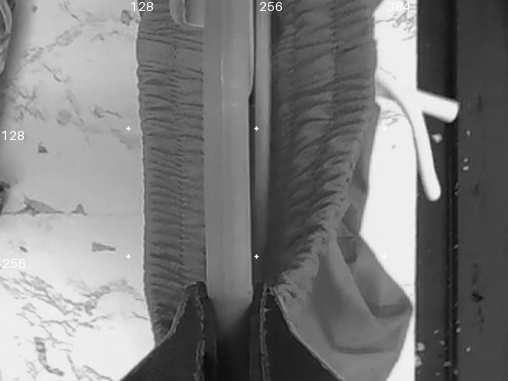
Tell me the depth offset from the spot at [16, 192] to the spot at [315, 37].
-27.3 centimeters.

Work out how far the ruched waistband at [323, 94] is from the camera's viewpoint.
19.3 centimeters.

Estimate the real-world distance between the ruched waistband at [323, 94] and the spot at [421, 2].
28.2 centimeters.

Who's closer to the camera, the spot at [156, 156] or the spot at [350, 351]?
The spot at [156, 156].

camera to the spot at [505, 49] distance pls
41.5 centimeters.

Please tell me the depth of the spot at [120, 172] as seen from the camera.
45.7 centimeters.

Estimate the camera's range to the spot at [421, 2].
43.4 centimeters.

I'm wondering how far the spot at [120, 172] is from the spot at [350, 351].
22.6 centimeters.

